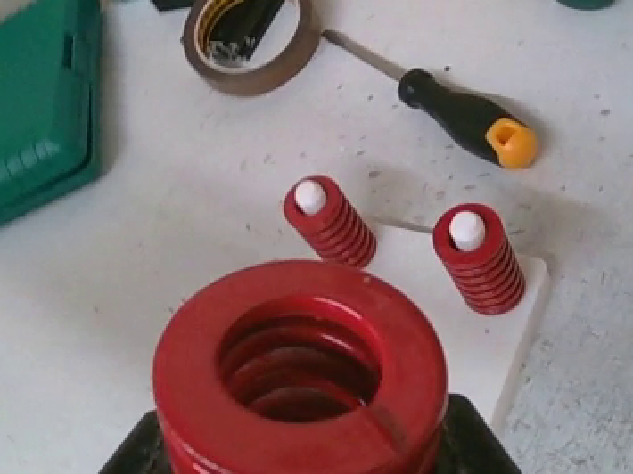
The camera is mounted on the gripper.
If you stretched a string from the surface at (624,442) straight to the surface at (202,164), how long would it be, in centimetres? That's roughly 30.2 cm.
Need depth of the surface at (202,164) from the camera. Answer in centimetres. 46.9 cm or so.
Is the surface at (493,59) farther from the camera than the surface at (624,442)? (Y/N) Y.
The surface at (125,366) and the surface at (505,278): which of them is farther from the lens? The surface at (125,366), I'd say.
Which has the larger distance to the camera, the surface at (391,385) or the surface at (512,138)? The surface at (512,138) is farther.
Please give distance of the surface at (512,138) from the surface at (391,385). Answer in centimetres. I'd say 29.5 cm.
